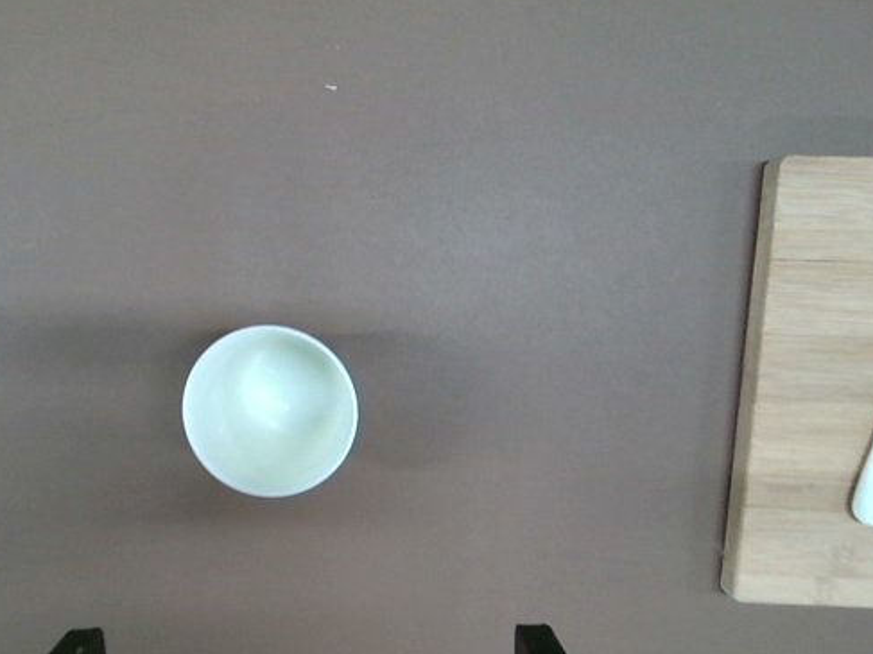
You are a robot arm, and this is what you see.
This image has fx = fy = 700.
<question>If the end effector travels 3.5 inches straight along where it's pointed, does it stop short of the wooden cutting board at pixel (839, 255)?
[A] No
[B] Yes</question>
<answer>[B]</answer>
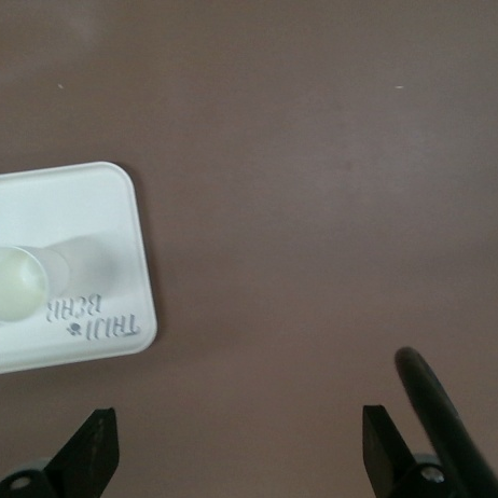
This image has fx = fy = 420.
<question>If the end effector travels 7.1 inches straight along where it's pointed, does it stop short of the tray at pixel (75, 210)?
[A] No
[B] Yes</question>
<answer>[B]</answer>
